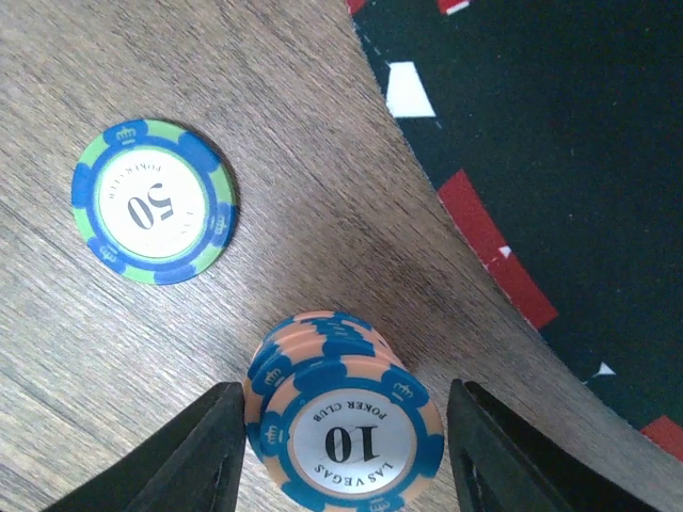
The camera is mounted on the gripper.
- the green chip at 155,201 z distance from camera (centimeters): 9.9
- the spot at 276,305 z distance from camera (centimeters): 10.8
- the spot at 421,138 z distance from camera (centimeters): 9.5
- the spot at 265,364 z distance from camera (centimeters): 9.0
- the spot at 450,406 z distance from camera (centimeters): 9.2
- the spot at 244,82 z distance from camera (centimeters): 9.6
